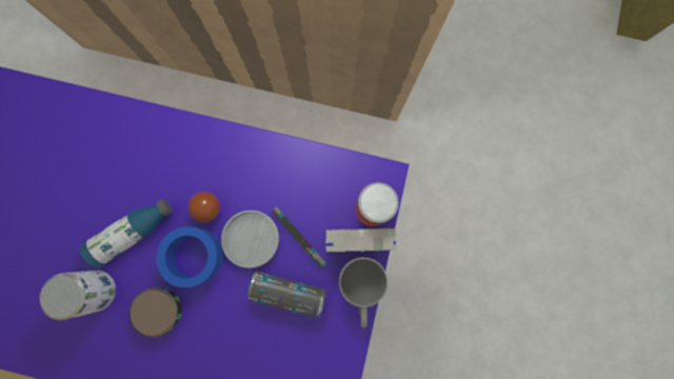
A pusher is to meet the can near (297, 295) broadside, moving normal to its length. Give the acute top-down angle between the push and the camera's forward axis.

14 degrees.

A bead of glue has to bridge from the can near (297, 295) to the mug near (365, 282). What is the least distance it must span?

27 millimetres.

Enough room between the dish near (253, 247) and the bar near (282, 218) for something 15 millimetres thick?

Nope.

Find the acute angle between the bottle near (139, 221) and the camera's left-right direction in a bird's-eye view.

34 degrees.

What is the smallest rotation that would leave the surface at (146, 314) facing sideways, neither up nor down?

90 degrees.

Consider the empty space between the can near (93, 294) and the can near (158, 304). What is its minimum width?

44 millimetres.

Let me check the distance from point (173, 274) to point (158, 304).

61 millimetres.

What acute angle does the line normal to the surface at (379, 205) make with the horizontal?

90 degrees.

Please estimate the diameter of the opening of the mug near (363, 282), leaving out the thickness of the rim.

79 millimetres.

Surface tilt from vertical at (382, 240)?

90 degrees.

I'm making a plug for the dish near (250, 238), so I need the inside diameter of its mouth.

99 millimetres.

